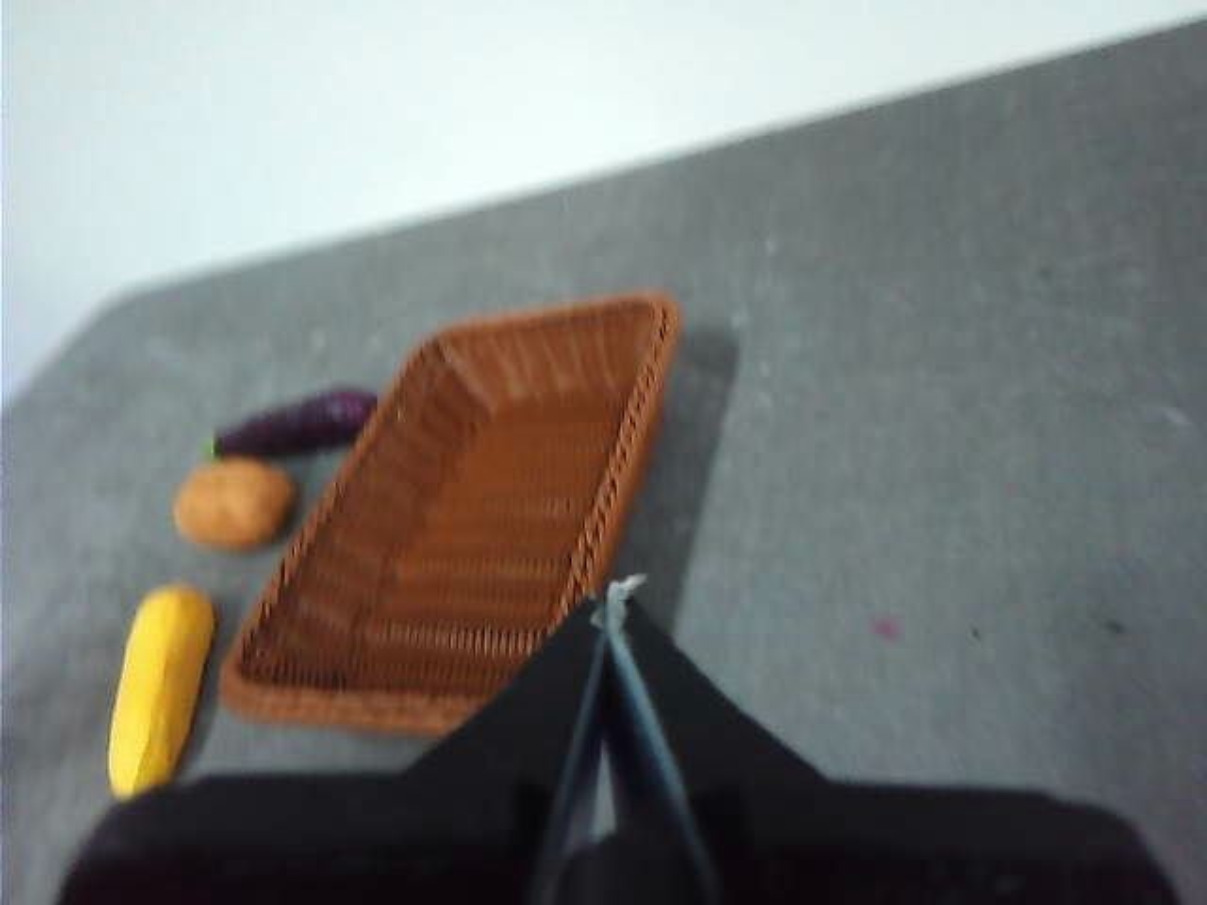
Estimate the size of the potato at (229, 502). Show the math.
True size ≈ 7.3 cm
Edges: (182, 487), (285, 521)
Size in pixels = √((285 − 182)² + (521 − 487)²) = 108 px
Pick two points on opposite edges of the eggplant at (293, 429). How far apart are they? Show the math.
True size ≈ 3.5 cm
Edges: (286, 406), (301, 451)
Size in pixels = √((301 − 286)² + (451 − 406)²) = 47 px
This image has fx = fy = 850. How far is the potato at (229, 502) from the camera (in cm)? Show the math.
Distance = focal length × true size ÷ size in pixels = 850 × 7.3 ÷ 108 = 57.5 cm
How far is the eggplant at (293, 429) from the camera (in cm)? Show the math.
Distance = focal length × true size ÷ size in pixels = 850 × 3.5 ÷ 47 = 63.3 cm
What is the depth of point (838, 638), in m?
0.383
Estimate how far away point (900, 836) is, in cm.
5.5
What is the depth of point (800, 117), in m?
0.737
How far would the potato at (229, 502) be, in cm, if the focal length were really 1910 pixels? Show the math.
Distance = focal length × true size ÷ size in pixels = 1910 × 7.3 ÷ 108 = 129.1 cm
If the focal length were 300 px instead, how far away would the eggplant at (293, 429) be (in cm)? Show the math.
Distance = focal length × true size ÷ size in pixels = 300 × 3.5 ÷ 47 = 22.3 cm
